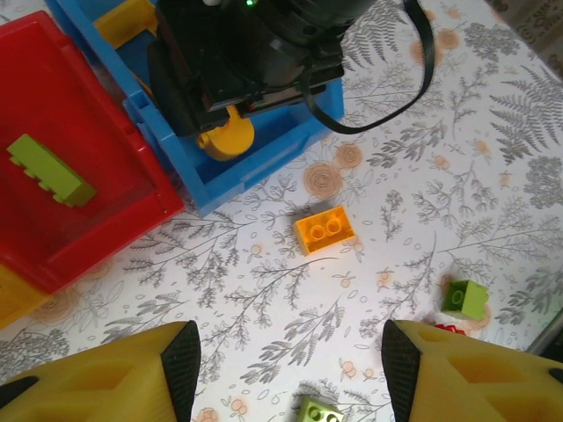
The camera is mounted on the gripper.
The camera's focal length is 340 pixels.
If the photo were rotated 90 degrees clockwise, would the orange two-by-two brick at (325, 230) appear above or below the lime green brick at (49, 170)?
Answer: Below.
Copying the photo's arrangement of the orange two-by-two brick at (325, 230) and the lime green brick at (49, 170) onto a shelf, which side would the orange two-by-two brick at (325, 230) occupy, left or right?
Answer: Right.
